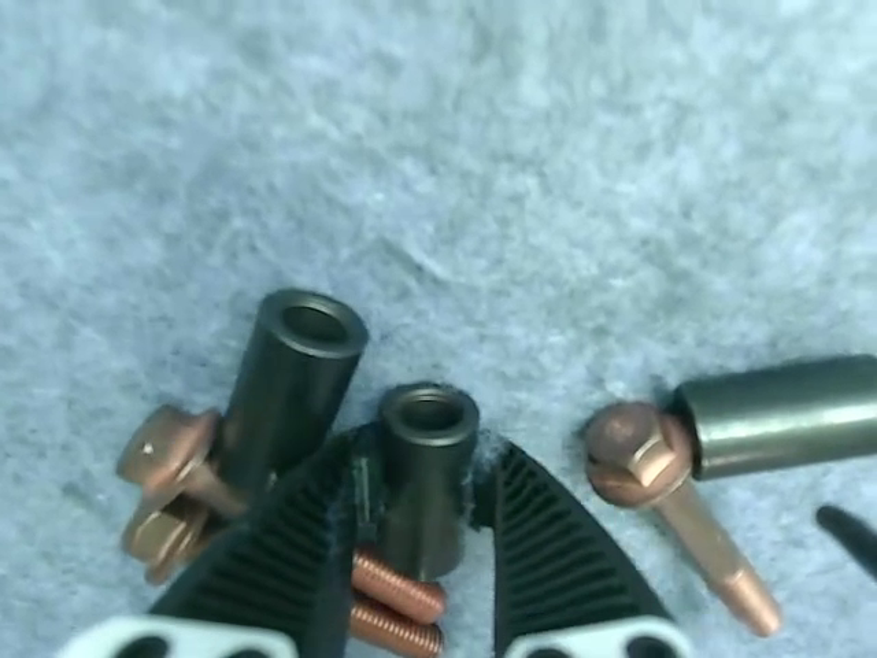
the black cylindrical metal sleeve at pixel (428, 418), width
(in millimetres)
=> Around 14mm
